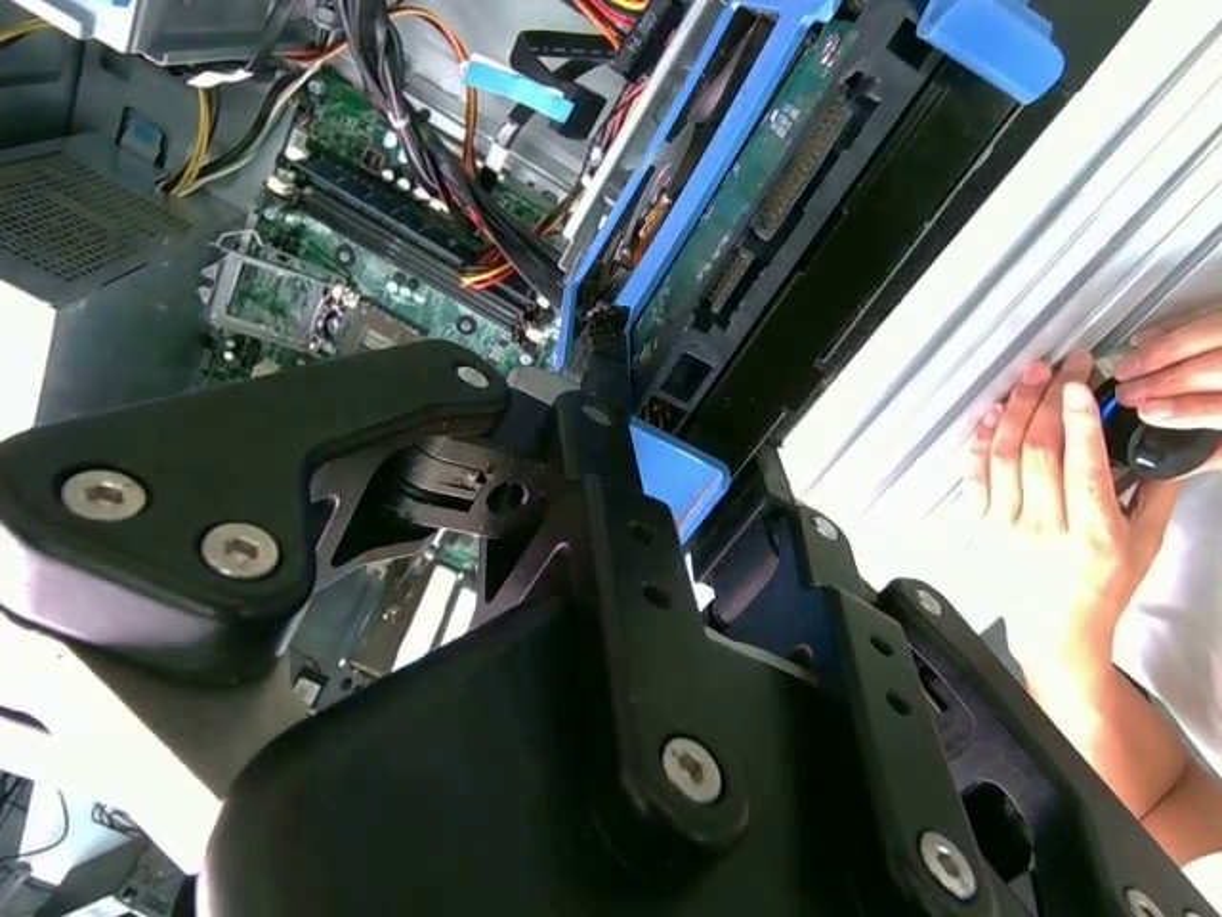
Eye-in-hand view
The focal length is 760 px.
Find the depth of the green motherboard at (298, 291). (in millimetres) 425 mm.
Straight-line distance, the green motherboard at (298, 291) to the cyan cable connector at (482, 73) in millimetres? 272 mm.
